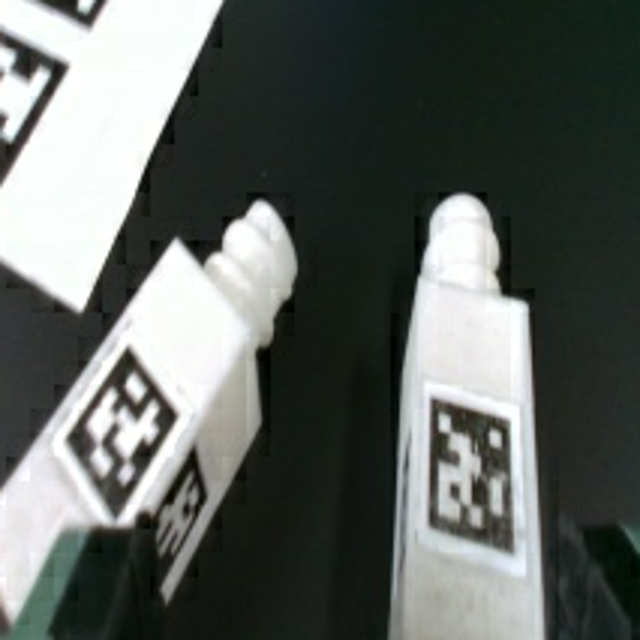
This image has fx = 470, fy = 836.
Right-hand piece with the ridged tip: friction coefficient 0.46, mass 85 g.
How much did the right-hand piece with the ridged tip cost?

Can't tell from the photo

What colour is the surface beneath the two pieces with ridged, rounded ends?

Black

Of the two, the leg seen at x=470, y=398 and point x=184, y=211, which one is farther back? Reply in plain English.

Seen from the camera, of the leg seen at x=470, y=398 and point x=184, y=211 the further one is point x=184, y=211.

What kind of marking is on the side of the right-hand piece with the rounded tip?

A square black-and-white coded tag

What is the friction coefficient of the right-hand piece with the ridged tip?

0.46

